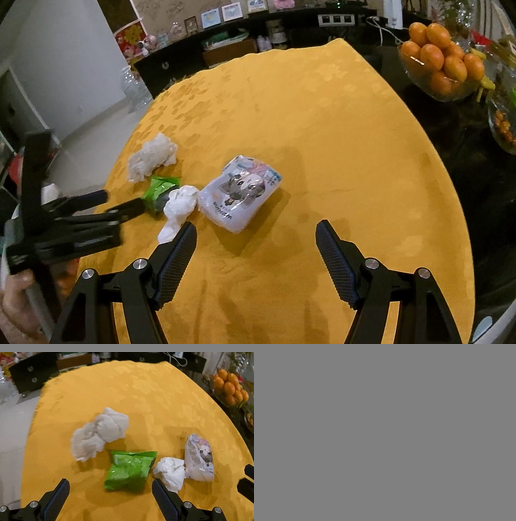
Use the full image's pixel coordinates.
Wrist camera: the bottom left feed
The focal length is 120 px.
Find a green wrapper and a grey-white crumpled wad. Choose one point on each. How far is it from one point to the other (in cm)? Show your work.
Green wrapper: at (129, 470), depth ≈ 14.1 cm
Grey-white crumpled wad: at (99, 436), depth ≈ 15.4 cm
Difference across the image ≈ 5.6 cm
Depth difference = 15.4 − 14.1 = 1.3 cm
Straight-line distance = √(difference across the image² + depth difference²) = √(5.6² + 1.3²) = 5.7 cm
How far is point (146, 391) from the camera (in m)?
0.27
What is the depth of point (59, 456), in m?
0.17
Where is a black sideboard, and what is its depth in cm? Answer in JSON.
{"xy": [91, 361], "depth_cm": 96.4}
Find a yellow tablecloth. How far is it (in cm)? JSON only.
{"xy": [129, 398], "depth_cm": 25.0}
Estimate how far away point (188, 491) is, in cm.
14.0
